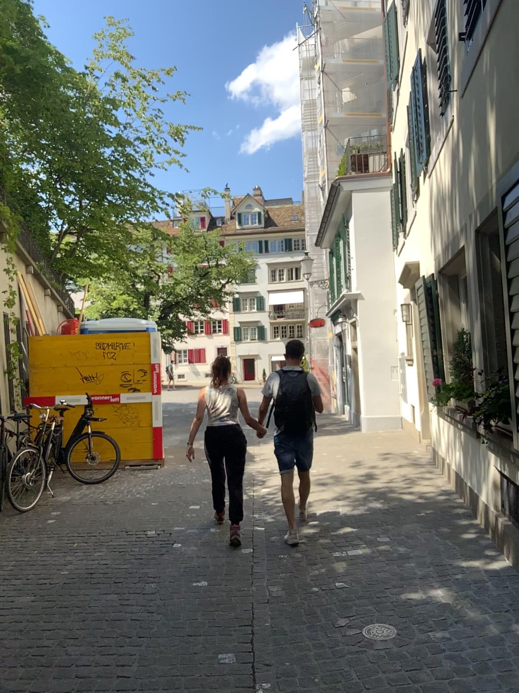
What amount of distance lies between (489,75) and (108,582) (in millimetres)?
4287

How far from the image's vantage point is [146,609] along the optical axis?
361cm

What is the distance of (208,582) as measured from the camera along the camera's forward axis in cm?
404

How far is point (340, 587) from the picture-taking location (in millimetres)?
3807

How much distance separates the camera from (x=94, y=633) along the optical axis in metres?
3.30

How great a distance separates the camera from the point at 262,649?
121 inches

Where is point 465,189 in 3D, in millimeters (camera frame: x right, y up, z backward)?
(1605, 1216, -4559)

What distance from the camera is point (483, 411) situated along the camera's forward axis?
412 centimetres

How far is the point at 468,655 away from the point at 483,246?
8.98 feet

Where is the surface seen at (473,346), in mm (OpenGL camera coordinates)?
(1759, -17, -4805)

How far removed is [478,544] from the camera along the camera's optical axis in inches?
171

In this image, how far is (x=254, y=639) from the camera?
10.5ft

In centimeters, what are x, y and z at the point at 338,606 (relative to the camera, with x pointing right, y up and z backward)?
(47, -159, -352)

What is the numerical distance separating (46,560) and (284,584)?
197cm

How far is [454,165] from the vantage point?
16.1 ft
